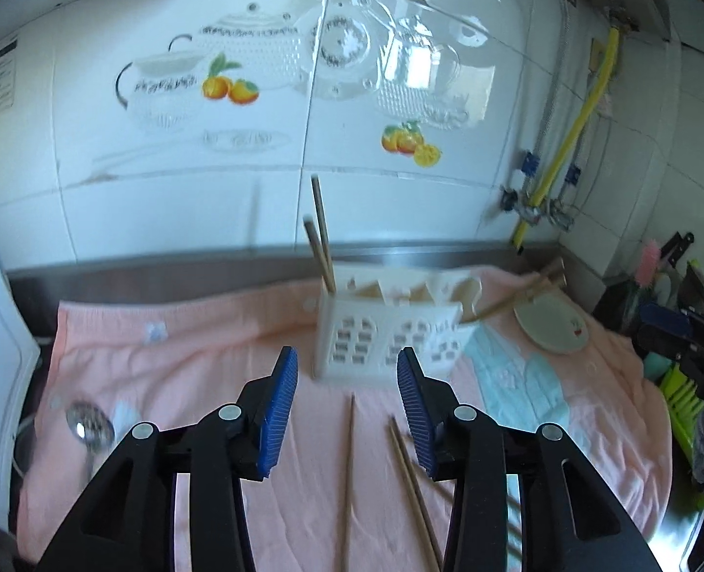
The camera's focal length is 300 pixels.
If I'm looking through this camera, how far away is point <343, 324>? About 12.0 inches
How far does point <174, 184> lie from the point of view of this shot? About 11.7 inches
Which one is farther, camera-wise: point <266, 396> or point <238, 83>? Point <238, 83>
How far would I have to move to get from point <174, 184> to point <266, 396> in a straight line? About 12.5 inches
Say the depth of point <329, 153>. About 13.7 inches
